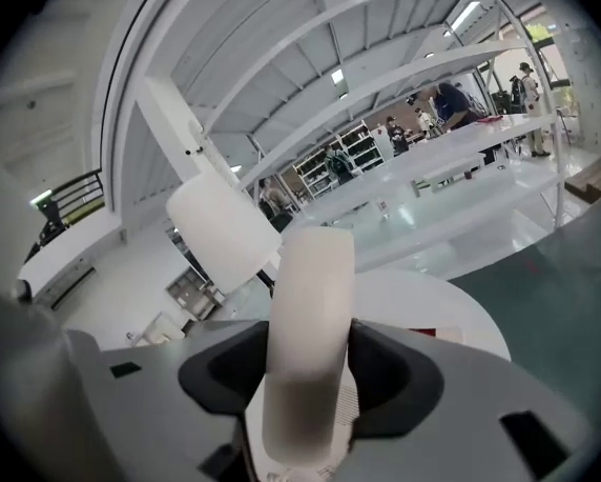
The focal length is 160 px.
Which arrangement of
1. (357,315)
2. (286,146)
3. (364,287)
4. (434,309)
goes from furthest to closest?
(286,146), (364,287), (357,315), (434,309)

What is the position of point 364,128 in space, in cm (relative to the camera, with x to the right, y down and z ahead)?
(200.6, -361.8, 427.2)

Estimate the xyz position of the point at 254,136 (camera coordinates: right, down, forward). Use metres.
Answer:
(-0.417, -0.941, 1.261)

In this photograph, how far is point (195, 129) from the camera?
78.9 centimetres

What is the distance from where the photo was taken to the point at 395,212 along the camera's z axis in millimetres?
1198

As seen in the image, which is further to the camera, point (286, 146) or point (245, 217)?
point (286, 146)

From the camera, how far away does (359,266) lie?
98.6 centimetres

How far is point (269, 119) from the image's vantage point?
3.755ft

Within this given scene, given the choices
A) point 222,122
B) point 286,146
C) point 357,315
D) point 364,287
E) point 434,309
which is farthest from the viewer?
point 222,122

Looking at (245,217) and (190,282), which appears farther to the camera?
(190,282)

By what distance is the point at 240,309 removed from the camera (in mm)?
3151

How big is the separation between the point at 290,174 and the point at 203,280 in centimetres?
459.7

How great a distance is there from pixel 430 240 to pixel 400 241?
18.8 centimetres

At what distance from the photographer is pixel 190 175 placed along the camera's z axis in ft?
2.81

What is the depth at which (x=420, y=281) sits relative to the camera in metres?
0.27

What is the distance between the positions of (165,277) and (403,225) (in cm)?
460.0

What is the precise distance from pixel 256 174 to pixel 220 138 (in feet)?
8.22

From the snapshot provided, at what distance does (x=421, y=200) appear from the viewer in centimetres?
105.8

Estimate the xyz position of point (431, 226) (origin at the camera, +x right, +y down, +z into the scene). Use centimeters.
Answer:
(78.3, -8.9, 78.2)

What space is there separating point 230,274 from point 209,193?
0.417ft

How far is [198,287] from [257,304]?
206.2 centimetres

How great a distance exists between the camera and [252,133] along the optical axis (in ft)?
4.02

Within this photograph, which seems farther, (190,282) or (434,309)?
(190,282)
